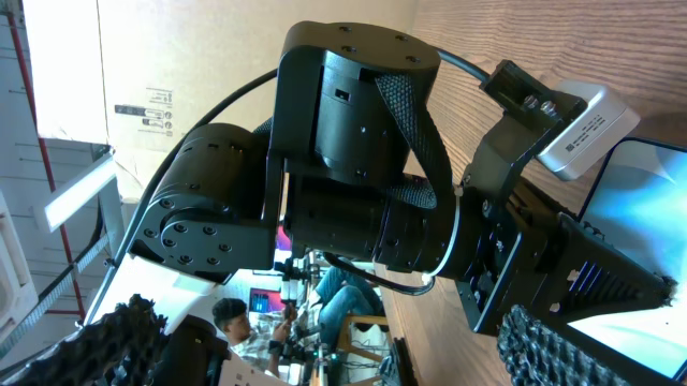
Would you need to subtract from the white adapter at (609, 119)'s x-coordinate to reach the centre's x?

yes

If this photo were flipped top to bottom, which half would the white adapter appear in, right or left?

right

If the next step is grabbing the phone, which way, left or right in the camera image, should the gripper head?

right

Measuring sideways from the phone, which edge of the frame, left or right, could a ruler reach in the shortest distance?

right

